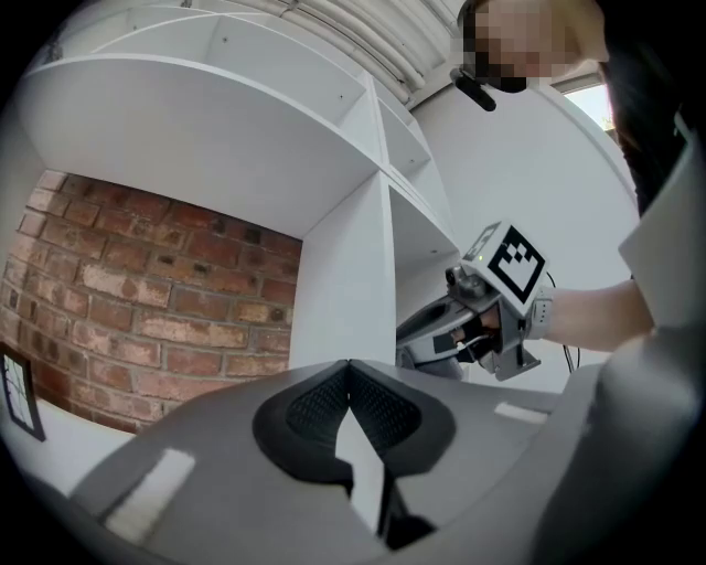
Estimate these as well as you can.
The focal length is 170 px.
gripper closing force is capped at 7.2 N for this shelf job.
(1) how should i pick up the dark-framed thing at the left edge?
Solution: grip it gently by its frame and keep it steady so it doesn't tip over or get scratched.
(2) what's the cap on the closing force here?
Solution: the closing force is capped at 7.2 N.
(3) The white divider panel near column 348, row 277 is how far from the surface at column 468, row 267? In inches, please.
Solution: 5.1 in or so.
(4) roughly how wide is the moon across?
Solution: the moon is about 3,474 km across.
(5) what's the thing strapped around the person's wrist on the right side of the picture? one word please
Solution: watch
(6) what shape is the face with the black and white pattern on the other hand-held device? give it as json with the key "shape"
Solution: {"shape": "square"}
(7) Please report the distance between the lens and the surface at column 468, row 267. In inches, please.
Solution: I'd say 5.8 in.
